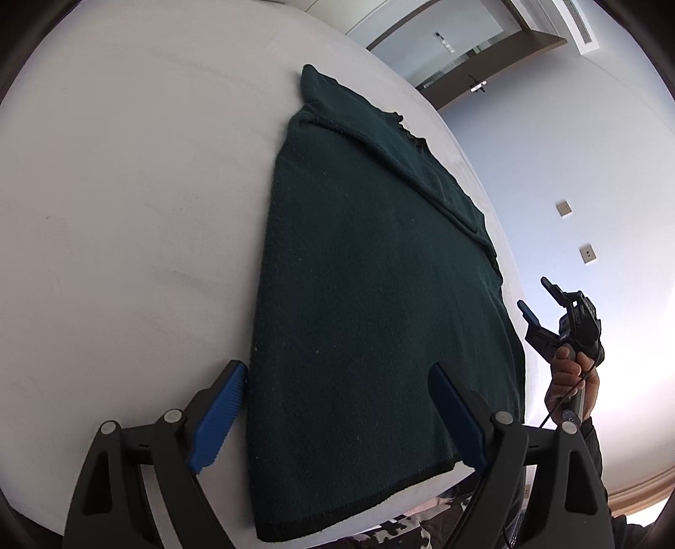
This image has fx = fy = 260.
If you measured from the camera, would point x=501, y=156 or point x=519, y=406 be closer?
Options: point x=501, y=156 | point x=519, y=406
point x=519, y=406
Determine whether point x=374, y=436 is positioned farther from the camera than point x=141, y=267.
Options: No | Yes
Yes
Camera-to-point x=162, y=309 range?
Options: 21 cm | 10 cm
10 cm
Say the depth of point x=355, y=491.
Options: 11 cm | 7 cm | 4 cm
11 cm
Is point x=351, y=207 less than 10 cm from the camera?
Options: No | Yes
No
